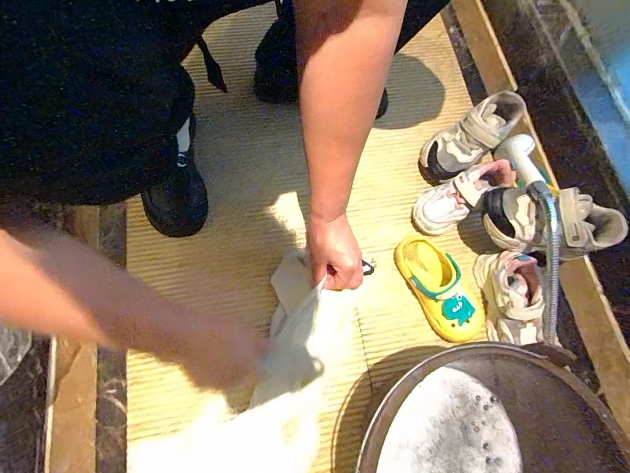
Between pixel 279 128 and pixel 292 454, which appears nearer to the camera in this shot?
pixel 292 454

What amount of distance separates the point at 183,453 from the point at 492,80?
0.954 meters

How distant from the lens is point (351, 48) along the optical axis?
9.89 inches

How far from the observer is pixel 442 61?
660 mm

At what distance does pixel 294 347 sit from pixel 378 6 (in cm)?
41.1

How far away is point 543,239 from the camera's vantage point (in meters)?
0.446

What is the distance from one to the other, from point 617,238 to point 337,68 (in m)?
0.463

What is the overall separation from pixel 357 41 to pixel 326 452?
500mm

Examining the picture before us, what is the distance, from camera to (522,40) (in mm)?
626

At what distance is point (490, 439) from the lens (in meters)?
0.400

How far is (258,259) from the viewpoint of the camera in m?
0.507

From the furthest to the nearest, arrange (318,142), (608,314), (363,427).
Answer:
(608,314)
(363,427)
(318,142)

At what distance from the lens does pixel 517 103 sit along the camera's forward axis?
51.7 centimetres

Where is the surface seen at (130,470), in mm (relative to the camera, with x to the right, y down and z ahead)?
(-246, 313, 409)

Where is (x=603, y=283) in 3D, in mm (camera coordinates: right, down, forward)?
(492, 79, 521)

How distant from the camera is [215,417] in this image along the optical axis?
433 millimetres

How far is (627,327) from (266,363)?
581 millimetres

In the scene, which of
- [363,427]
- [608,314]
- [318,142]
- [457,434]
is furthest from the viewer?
[608,314]

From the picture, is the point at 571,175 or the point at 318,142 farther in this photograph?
the point at 571,175

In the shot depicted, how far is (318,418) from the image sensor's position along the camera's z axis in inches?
17.56

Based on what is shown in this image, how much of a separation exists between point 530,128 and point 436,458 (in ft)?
2.077

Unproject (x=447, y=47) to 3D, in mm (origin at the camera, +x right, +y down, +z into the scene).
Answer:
(292, -415, 672)

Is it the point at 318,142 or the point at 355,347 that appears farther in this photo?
the point at 355,347
